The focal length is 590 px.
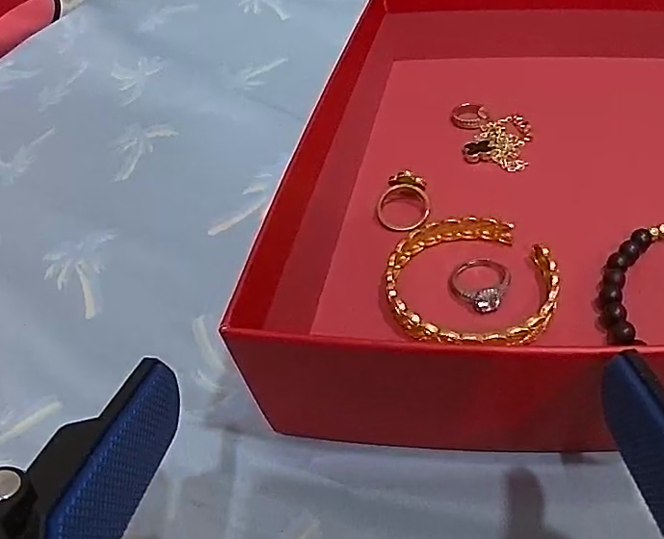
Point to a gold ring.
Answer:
[403,204]

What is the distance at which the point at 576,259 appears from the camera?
19.5cm

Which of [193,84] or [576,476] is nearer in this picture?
[576,476]

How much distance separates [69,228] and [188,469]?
149 mm

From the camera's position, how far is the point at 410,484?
15.1 cm

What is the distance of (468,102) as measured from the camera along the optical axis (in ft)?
0.916

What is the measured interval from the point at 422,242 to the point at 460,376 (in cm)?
9.0

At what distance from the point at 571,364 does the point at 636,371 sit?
0.80 inches

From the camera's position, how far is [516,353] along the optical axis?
0.392 feet

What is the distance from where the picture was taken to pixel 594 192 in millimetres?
218

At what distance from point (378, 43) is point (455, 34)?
0.047 m

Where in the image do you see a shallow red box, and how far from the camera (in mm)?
[483, 397], 133 mm

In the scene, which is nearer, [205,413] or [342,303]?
[205,413]

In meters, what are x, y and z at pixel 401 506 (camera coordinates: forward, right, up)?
(0.147, 0.017, -0.063)

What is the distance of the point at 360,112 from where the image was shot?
0.843 ft

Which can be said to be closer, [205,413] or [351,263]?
[205,413]

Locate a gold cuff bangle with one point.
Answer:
(394, 267)

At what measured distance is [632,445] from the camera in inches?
3.75

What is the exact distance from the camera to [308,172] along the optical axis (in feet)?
0.639

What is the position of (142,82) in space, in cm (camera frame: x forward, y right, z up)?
(35.6, -12.5, 11.8)
